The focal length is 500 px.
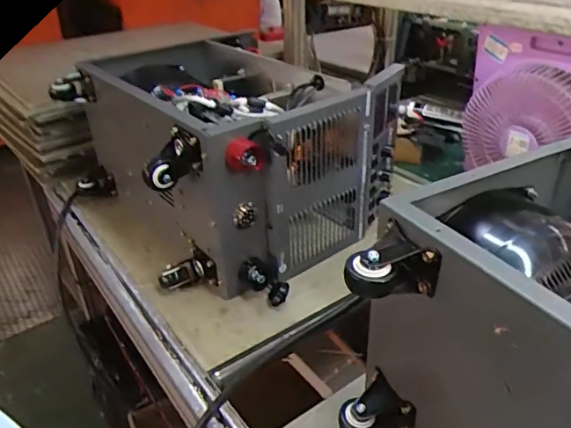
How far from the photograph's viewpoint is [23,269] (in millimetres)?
2232

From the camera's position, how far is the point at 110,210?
3.377 feet

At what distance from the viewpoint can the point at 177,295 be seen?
0.81 metres

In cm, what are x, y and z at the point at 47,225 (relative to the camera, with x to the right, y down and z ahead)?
(-107.1, 5.1, 225.3)

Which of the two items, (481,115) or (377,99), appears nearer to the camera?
(377,99)

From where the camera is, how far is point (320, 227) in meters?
0.97

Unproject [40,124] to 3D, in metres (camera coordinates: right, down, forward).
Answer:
(-0.527, -0.193, 1.076)

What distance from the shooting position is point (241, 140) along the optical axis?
0.67 m

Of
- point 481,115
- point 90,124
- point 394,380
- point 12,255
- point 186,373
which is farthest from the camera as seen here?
point 12,255

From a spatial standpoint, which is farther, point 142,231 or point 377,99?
point 142,231

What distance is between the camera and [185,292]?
815 mm

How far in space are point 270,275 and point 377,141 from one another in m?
0.30

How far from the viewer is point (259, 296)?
0.79 meters

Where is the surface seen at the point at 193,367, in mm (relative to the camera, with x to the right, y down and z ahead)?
(-126, 210, 682)

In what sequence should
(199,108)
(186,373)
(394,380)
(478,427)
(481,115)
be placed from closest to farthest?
(478,427) → (394,380) → (186,373) → (199,108) → (481,115)

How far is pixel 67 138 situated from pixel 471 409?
963mm

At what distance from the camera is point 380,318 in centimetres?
60.4

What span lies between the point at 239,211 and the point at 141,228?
30.9 centimetres

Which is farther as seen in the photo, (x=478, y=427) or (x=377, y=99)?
(x=377, y=99)

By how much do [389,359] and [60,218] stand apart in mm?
821

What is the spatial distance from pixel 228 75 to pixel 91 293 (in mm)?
588

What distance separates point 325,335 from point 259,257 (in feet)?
1.08

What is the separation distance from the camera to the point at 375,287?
43.7cm
